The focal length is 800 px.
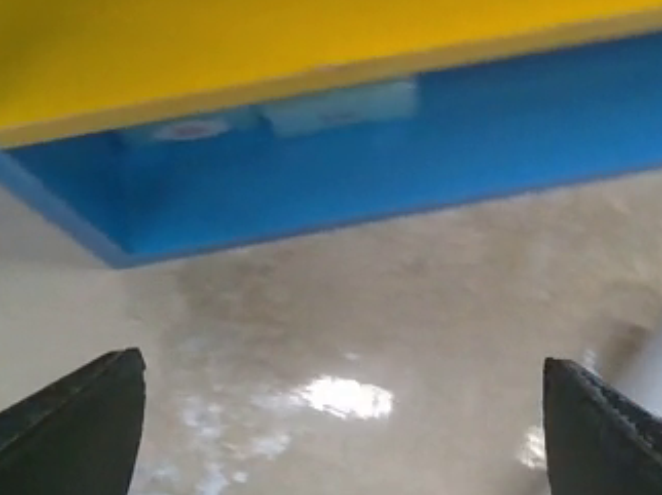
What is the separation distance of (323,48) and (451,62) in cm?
4.0

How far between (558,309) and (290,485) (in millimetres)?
141

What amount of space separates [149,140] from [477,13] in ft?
0.65

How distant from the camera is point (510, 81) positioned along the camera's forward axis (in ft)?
1.25

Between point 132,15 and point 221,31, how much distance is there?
0.03 meters

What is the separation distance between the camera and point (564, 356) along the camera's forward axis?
1.141 ft

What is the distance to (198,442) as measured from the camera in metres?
0.36

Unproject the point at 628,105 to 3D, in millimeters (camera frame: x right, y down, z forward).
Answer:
(141, -67, 371)

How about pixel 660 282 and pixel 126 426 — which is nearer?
pixel 126 426

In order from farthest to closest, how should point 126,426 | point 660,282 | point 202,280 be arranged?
1. point 202,280
2. point 660,282
3. point 126,426

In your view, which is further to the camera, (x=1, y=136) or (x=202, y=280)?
(x=202, y=280)

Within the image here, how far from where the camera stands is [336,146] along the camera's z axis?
38.0cm

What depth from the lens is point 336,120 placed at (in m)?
0.37

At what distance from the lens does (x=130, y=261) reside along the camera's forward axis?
38.1 cm

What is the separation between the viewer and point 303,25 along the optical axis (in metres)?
0.25

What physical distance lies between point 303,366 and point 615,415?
0.854 feet

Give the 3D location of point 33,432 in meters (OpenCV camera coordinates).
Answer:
(-0.038, 0.024, 0.105)

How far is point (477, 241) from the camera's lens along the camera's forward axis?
369 mm

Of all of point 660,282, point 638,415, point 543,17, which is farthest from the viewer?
point 660,282

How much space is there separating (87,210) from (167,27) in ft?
0.35

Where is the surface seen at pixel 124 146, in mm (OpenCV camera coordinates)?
(-98, -48, 391)

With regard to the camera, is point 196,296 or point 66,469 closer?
point 66,469

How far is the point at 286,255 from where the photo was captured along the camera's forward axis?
0.38 m
